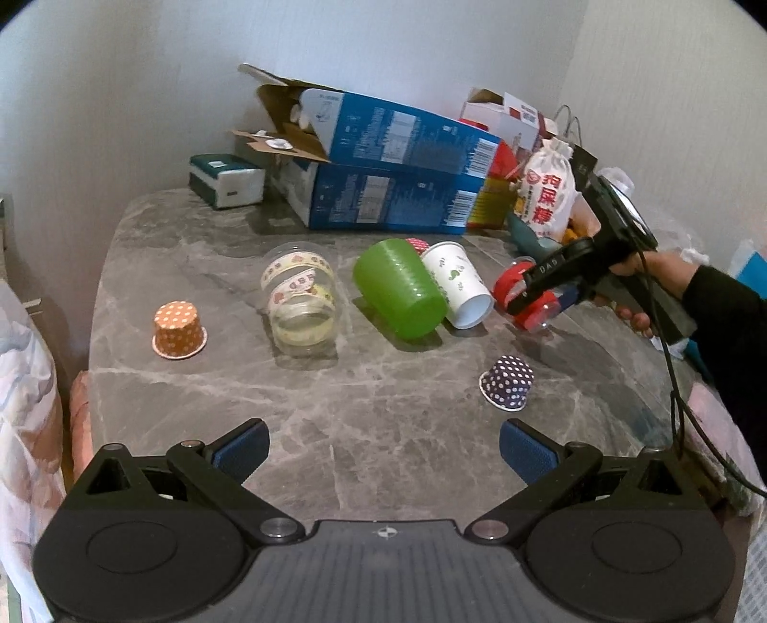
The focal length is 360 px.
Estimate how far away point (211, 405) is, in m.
0.229
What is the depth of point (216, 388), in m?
0.241
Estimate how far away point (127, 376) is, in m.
0.221
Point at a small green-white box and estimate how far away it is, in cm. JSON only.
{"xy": [225, 180], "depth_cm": 45.9}
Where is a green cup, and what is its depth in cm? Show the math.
Position in the image: (392, 280)
Opposite edges: (372, 246), (426, 333)
Apparent size = √((426 - 372)² + (333 - 246)²) = 102 px
Actual size ≈ 9.8 cm
Distance = focal length × actual size / apparent size = 360 × 9.8 / 102 = 34.6 cm
